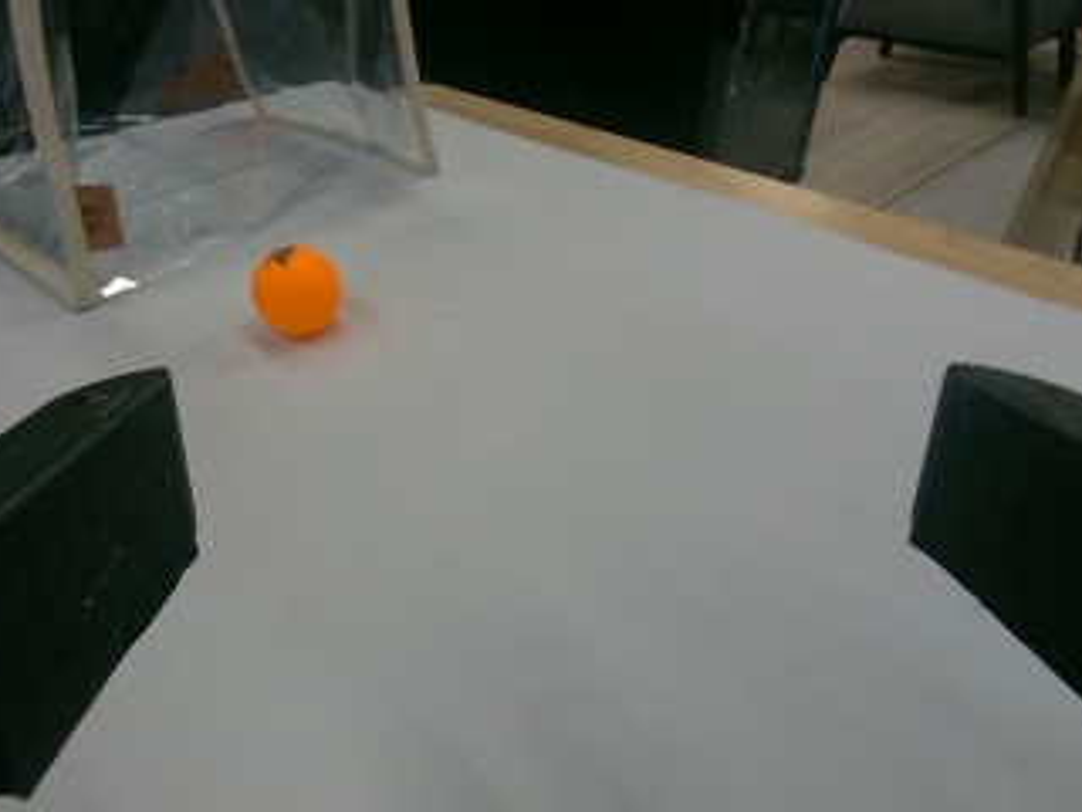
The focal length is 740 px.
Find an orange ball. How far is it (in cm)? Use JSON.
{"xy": [292, 279], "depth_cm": 31.9}
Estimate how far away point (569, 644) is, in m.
0.212
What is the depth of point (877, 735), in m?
0.188
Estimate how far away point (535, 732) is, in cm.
19.1
